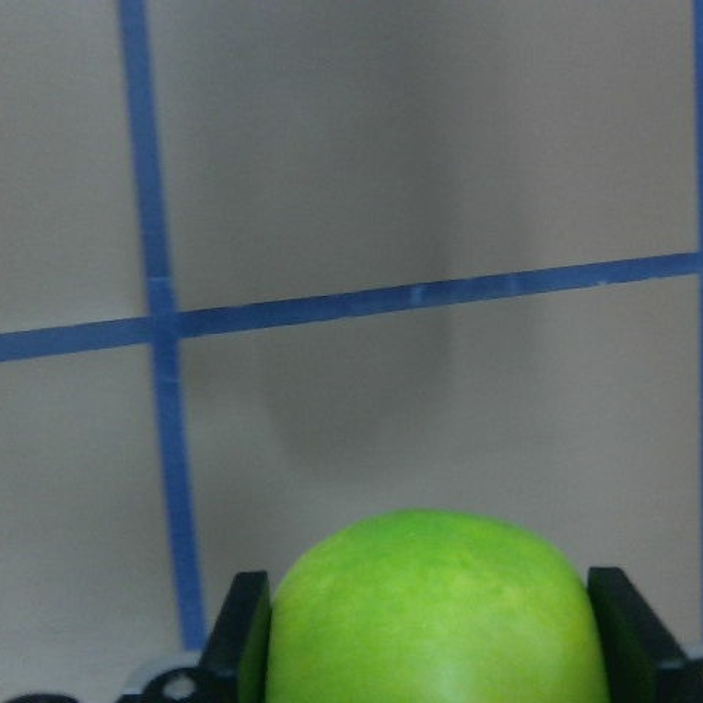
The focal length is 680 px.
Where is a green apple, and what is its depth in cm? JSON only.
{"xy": [419, 607], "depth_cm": 13.5}
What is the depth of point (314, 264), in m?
0.27
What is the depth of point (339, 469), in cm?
27.9
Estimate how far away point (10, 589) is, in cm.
25.2
